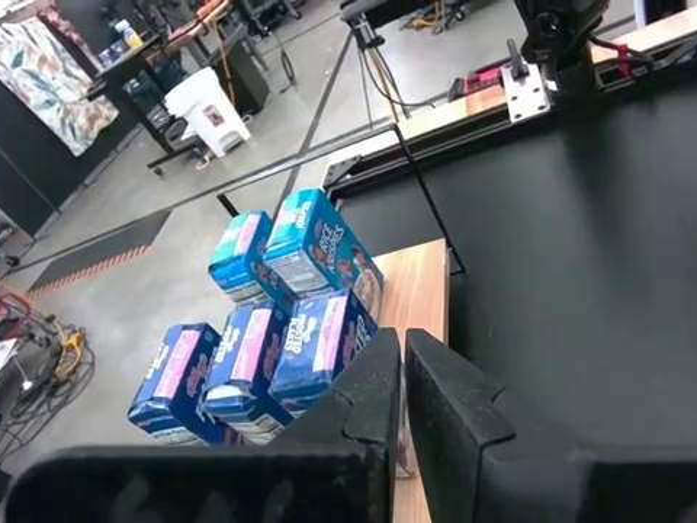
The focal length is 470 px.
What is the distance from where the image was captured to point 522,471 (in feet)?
0.15

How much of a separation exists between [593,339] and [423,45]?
358.9cm

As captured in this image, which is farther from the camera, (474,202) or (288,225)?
(474,202)

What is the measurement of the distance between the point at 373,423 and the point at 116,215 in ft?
15.03

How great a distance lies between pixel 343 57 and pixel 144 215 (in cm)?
225.2

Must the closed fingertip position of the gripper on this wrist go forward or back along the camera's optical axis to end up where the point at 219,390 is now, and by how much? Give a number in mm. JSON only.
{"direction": "forward", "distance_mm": 169}

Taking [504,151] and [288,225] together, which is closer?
[288,225]

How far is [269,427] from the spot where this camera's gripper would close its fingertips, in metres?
0.21

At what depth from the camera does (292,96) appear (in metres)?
4.24

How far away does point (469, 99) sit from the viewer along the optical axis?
0.74 metres

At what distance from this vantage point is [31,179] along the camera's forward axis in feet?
15.63

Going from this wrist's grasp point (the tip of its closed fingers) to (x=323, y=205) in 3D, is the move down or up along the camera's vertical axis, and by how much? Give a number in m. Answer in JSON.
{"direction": "up", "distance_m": 0.068}

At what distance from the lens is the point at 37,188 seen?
188.49 inches

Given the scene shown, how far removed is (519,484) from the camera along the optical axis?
0.05 m

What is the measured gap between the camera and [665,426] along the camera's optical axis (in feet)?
0.99

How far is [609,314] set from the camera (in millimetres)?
377

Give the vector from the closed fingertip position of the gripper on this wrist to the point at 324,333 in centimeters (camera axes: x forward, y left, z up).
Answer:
(16.5, 2.6, -2.2)

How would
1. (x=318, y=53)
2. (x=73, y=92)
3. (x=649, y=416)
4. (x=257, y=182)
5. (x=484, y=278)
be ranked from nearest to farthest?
(x=649, y=416) < (x=484, y=278) < (x=257, y=182) < (x=318, y=53) < (x=73, y=92)

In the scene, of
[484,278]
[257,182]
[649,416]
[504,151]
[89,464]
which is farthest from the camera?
[257,182]

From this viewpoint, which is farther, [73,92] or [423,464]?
[73,92]

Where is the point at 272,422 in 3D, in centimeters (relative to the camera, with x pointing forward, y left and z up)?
(28.5, 4.6, -9.7)

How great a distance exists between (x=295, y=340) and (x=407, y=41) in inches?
155.39

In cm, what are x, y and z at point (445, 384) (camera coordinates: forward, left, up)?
(7.5, -1.6, -2.0)

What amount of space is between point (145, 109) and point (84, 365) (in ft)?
9.11

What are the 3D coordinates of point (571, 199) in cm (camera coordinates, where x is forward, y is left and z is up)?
(49.0, -23.5, 6.5)

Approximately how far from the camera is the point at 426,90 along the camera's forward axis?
2.94m

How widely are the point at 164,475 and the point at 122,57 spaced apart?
425.6 centimetres
